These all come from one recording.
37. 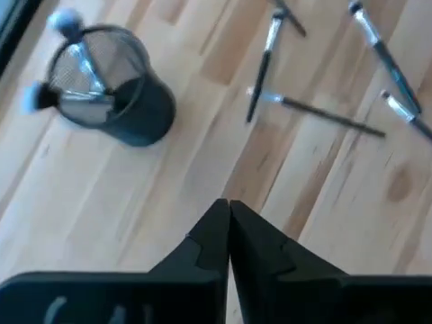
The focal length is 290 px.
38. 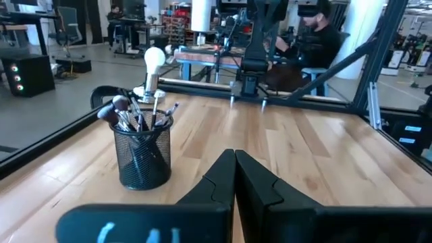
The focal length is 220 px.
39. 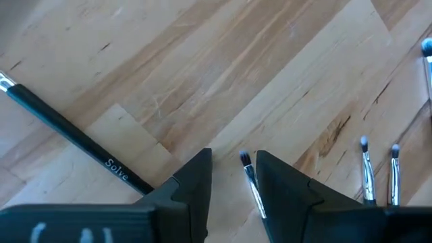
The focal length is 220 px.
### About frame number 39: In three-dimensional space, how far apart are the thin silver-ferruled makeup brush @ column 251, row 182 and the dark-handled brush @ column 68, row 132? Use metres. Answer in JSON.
{"result_m": 0.082}

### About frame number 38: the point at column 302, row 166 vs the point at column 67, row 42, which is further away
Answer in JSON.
{"result": "point at column 67, row 42"}

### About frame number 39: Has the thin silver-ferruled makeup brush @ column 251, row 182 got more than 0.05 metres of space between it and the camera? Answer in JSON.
{"result": true}

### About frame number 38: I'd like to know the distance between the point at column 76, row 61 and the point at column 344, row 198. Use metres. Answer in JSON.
{"result_m": 4.401}

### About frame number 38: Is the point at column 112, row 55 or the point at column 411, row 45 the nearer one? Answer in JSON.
{"result": "point at column 411, row 45"}

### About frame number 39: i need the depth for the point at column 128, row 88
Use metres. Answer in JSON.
{"result_m": 0.089}

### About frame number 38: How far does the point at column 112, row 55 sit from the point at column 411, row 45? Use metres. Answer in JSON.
{"result_m": 5.955}

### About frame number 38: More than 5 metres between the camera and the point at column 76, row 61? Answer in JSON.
{"result": false}

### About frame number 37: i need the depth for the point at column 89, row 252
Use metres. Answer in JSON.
{"result_m": 0.310}

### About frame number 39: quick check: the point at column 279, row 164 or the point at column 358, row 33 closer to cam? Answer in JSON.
{"result": "point at column 279, row 164"}

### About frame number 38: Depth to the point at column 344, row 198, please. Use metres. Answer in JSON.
{"result_m": 0.342}

